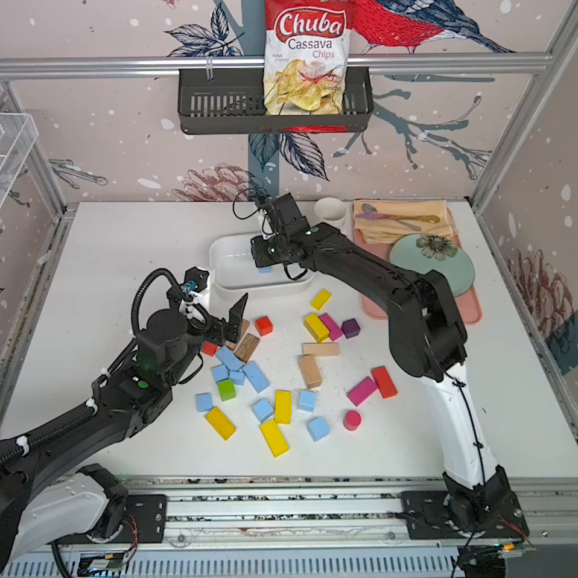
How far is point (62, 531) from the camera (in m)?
0.57
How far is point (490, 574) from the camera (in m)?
0.70
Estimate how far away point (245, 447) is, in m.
0.82
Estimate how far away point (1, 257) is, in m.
1.01
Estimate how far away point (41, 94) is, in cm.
101.0
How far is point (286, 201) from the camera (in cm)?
80.6
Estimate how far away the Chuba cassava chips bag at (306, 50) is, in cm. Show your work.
Physical size ≈ 16.6 cm
Edges: (264, 49), (348, 51)
Apparent size = √((348 − 264)² + (51 − 49)²) = 84 px
Focal length ≈ 440 px
Depth = focal length × physical size / apparent size = 440 × 16.6 / 84 = 87.0 cm
